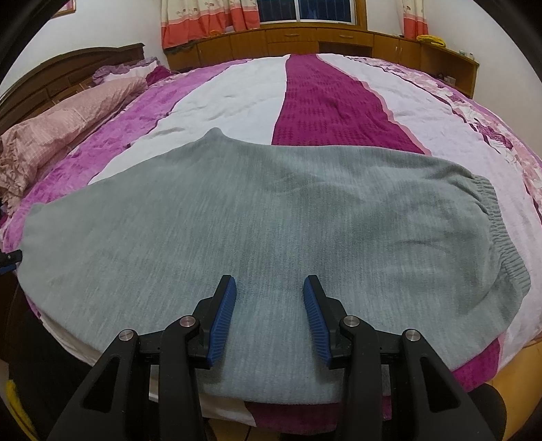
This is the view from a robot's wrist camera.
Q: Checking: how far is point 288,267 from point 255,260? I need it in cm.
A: Around 2.1 cm.
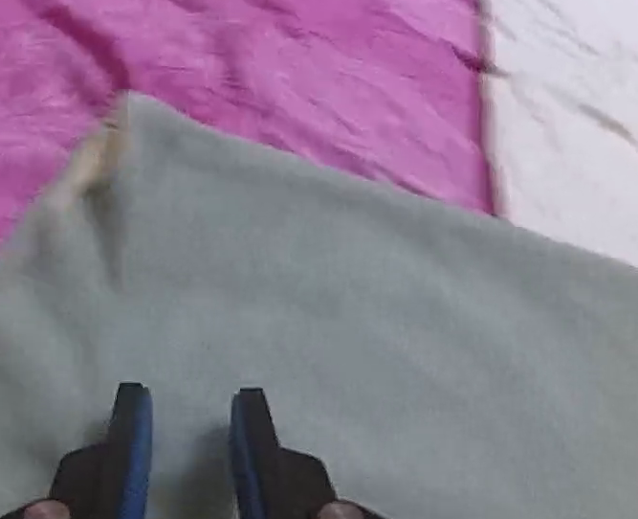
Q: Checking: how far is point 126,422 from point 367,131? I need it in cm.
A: Around 16.3 cm.
